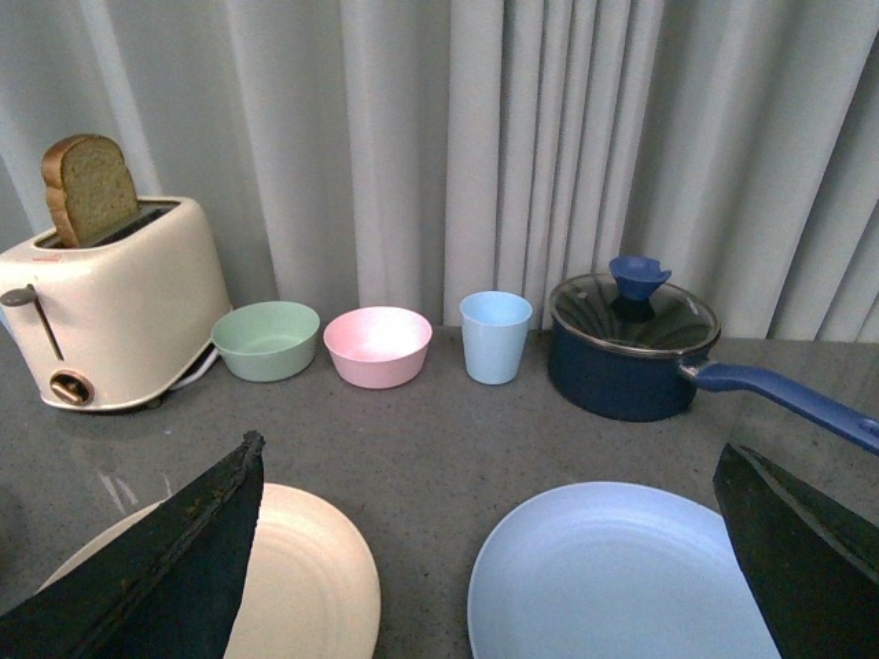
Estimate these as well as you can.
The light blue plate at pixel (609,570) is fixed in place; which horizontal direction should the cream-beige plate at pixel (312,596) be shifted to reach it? right
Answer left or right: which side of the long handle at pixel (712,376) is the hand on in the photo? left
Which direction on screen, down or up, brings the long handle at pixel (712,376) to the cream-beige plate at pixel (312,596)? down
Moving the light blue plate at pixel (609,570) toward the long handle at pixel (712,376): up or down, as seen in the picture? up
